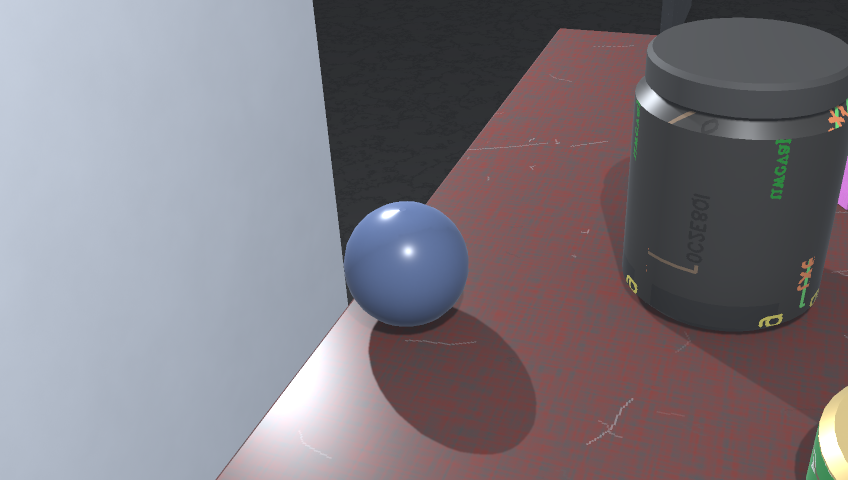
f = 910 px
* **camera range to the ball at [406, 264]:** 14.6 inches.
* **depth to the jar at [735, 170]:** 13.6 inches.
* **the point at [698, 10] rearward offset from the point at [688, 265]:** 111.3 inches.
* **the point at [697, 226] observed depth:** 14.3 inches.
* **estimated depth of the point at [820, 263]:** 15.0 inches.
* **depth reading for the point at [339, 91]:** 107.5 inches.
